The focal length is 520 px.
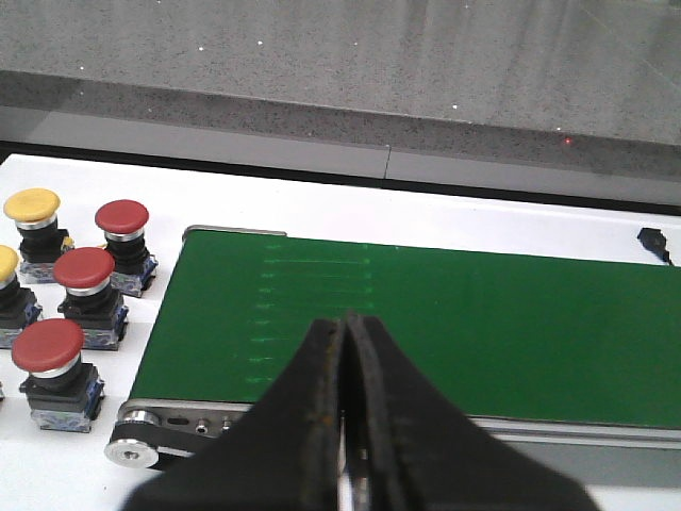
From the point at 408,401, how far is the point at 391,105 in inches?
19.93

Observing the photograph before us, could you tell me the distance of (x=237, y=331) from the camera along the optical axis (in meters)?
0.34

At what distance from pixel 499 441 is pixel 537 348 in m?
0.31

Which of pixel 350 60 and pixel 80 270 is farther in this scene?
pixel 350 60

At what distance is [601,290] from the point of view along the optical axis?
404 millimetres

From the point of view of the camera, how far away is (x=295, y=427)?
0.07 meters

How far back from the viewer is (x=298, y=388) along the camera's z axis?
8.3 centimetres

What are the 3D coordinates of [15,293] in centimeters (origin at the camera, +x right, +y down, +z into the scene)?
(-23.0, 4.3, 37.1)

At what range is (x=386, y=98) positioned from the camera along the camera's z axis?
57.1 cm

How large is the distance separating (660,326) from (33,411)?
1.409ft

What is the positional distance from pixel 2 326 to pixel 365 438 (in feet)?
1.24

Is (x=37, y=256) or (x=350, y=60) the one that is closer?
(x=37, y=256)

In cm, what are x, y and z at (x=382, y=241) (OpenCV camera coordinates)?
(4.2, 1.0, 53.3)

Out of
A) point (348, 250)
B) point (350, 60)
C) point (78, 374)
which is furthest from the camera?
point (350, 60)

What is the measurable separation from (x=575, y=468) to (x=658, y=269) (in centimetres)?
18.1

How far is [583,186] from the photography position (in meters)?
0.61

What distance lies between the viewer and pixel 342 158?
0.59 m

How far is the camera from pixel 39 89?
537mm

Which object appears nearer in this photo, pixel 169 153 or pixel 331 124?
pixel 331 124

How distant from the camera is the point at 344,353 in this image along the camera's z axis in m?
0.11

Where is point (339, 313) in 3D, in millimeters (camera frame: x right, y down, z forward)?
(-1, 56, 359)

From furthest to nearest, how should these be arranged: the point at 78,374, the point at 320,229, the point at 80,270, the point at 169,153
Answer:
1. the point at 169,153
2. the point at 320,229
3. the point at 80,270
4. the point at 78,374

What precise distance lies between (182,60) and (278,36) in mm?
145
